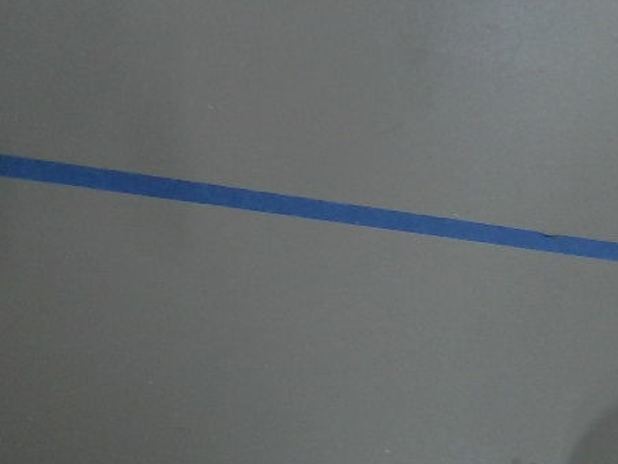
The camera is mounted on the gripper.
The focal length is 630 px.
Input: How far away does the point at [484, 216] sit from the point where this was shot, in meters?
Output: 0.33 metres
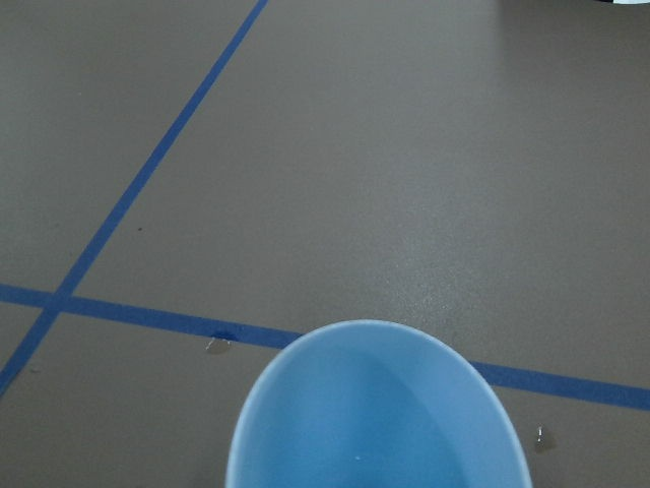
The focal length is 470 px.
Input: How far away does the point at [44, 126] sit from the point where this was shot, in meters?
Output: 0.35 metres
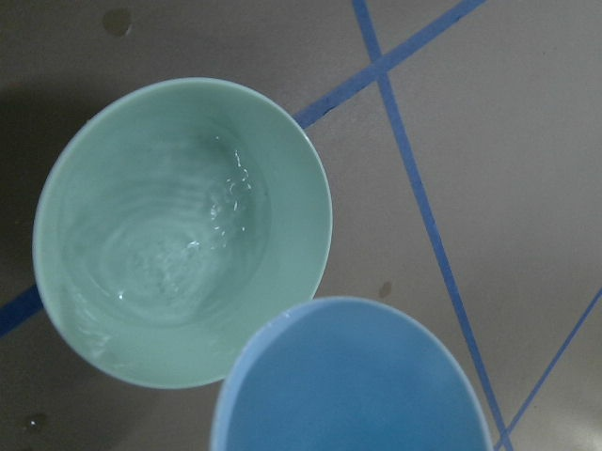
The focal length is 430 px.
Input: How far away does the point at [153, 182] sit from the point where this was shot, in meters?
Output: 0.19 metres
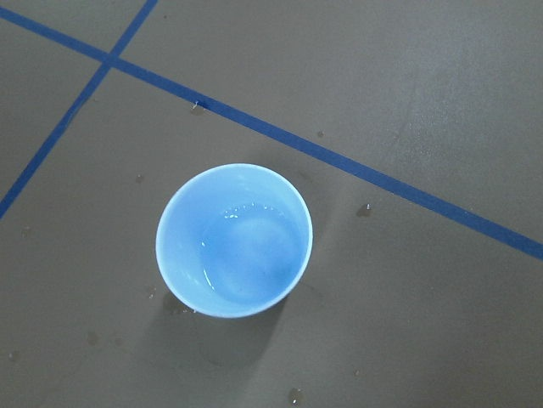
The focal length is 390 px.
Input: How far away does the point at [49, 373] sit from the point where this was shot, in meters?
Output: 0.26 metres
